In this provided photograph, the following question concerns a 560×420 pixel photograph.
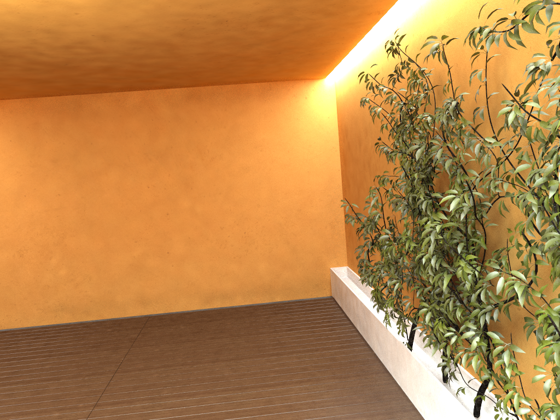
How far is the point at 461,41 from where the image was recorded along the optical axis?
2.91 meters

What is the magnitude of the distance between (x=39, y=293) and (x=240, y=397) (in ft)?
12.7

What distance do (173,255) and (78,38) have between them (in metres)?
3.37

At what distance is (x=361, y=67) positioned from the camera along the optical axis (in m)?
5.18

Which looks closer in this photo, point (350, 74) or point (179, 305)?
point (350, 74)

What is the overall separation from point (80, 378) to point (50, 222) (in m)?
2.57

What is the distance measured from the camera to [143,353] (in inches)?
202

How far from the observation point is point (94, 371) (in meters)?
4.76

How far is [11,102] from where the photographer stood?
6.25 m

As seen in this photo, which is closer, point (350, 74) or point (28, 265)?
point (350, 74)

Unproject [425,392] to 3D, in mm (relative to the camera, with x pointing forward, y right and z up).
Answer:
(3342, 1004, -1257)

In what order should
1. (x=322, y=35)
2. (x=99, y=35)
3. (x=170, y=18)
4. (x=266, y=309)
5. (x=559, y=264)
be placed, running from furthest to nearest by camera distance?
(x=266, y=309) > (x=322, y=35) > (x=99, y=35) > (x=170, y=18) > (x=559, y=264)

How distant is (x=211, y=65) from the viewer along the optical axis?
524 centimetres

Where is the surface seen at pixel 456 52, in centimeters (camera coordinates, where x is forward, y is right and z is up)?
(299, 109, 97)

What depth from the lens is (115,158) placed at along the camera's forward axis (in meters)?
6.42

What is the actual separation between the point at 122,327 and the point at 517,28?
18.4 feet

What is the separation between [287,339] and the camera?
5.19 m

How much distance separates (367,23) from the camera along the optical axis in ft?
13.4

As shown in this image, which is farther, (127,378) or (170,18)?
(127,378)

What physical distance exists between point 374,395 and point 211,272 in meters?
3.35

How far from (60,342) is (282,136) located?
376 cm

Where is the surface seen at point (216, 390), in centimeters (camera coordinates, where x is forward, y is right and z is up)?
(413, -54, -153)

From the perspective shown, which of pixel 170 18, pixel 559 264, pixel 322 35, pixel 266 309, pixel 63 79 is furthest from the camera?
pixel 266 309
